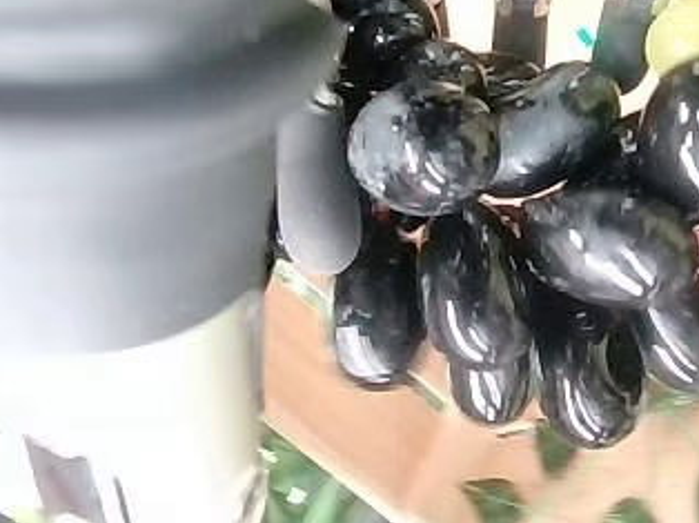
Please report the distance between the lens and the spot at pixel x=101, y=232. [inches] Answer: 2.6 inches, roughly.
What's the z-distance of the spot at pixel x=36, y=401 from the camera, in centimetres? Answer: Close to 8.2 centimetres.
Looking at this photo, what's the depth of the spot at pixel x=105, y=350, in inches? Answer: Roughly 3.0 inches.
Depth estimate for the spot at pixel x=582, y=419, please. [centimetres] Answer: It's roughly 11.4 centimetres from the lens.
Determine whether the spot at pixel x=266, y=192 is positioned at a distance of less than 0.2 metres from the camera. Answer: Yes
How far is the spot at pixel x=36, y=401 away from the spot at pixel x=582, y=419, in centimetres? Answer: Around 8.0 centimetres.
